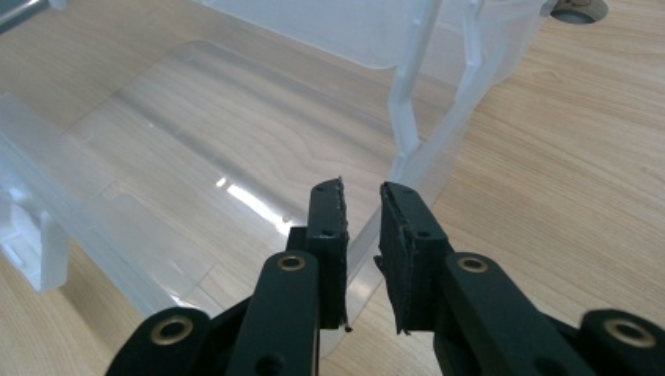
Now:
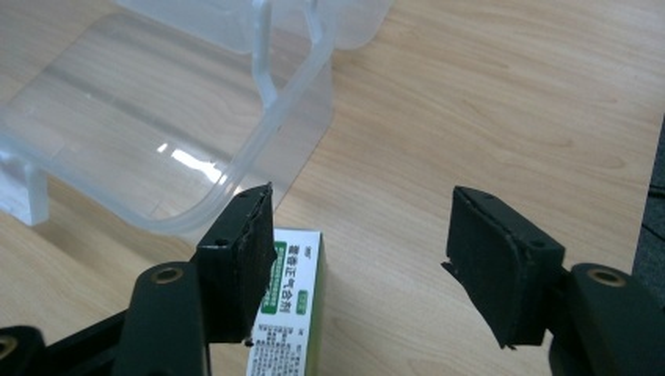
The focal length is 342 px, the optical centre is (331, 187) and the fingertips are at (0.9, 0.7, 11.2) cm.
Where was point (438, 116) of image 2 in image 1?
[603, 187]
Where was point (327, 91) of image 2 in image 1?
[461, 138]
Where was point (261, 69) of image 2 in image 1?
[403, 95]
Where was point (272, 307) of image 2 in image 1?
out of view
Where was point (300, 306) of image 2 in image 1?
out of view
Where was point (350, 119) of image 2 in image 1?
[471, 180]
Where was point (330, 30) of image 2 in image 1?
[492, 50]
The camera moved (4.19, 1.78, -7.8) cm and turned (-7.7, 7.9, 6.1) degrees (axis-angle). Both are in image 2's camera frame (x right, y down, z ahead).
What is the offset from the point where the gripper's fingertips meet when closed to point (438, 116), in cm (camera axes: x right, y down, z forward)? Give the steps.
Match in image 1: (603, 187)
Lens distortion: small
Corrected for the turn = (603, 187) rotated by (7.7, -7.9, -6.1) degrees = (533, 118)
Parallax in x = 533 − 438 = 95 px
Pixels from centre = 533 − 331 = 202 px
Depth = (focal length × move right − pixels from centre × move ahead) ÷ parallax = (342 × 4.19 − 202 × (-7.8)) ÷ 95 = (1432.98 − (-1575.6)) ÷ 95 = 3008.58 ÷ 95 = 31.7 cm
Right of the camera = (x − centre x) × depth ÷ focal length = (438 − 331) × 31.7 ÷ 342 = 9.9 cm
Down from the camera = (y − centre y) × depth ÷ focal length = (116 − 187) × 31.7 ÷ 342 = -6.6 cm
Offset = (right, down, depth) − fingertips = (9.9, -6.6, 31.7) − (0.9, 0.7, 11.2) = (9.0, -7.3, 20.5) cm
If I closed now, would that point be between the fingertips? no
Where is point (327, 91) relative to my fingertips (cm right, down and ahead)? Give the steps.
Match in image 1: (461, 138)
Lens distortion: small
Corrected for the turn = (461, 138) rotated by (7.7, -7.9, -6.1) degrees = (404, 82)
Parallax in x = 404 − 327 = 77 px
Pixels from centre = 404 − 331 = 73 px
Depth = (focal length × move right − pixels from centre × move ahead) ÷ parallax = (342 × 4.19 − 73 × (-7.8)) ÷ 77 = (1432.98 − (-569.4)) ÷ 77 = 2002.38 ÷ 77 = 26.0 cm
Right of the camera = (x − centre x) × depth ÷ focal length = (327 − 331) × 26.0 ÷ 342 = -0.3 cm
Down from the camera = (y − centre y) × depth ÷ focal length = (91 − 187) × 26.0 ÷ 342 = -7.3 cm
Offset = (right, down, depth) − fingertips = (-0.3, -7.3, 26.0) − (0.9, 0.7, 11.2) = (-1.2, -8.0, 14.8) cm
If I closed now, would that point be between the fingertips? no
